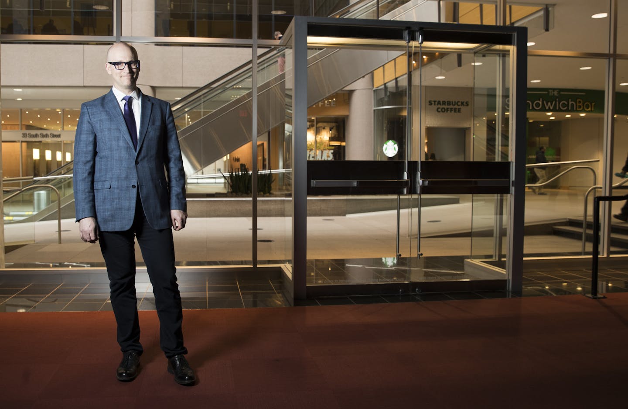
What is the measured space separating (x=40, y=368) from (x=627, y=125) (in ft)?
21.0

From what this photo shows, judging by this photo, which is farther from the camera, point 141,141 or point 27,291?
point 27,291

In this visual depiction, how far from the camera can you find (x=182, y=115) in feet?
18.3

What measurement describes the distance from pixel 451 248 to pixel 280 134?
1.93 metres

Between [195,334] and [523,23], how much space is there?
4.70 m

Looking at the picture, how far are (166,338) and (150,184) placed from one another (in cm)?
82

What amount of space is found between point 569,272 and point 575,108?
1914 mm

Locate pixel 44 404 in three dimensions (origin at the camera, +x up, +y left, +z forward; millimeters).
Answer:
(-944, 1273, 2680)

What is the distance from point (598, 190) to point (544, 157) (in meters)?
0.78

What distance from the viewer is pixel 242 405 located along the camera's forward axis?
2695 mm

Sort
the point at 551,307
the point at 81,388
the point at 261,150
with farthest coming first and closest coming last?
the point at 261,150
the point at 551,307
the point at 81,388

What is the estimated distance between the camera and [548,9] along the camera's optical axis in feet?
19.9

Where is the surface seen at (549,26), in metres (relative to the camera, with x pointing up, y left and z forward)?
(1.91, -2.53, 6.09)

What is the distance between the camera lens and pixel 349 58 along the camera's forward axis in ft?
16.5

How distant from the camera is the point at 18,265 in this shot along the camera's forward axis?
18.6 feet

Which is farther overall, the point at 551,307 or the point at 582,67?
the point at 582,67

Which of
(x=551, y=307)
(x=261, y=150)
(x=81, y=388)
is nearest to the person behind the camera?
(x=81, y=388)

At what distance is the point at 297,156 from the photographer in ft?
15.9

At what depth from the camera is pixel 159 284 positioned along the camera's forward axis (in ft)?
9.75

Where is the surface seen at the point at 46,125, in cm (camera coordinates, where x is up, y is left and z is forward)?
(76, 256, 542)

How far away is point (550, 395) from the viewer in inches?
112

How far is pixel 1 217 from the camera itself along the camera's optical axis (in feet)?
18.5

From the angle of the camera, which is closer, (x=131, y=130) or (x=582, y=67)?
(x=131, y=130)
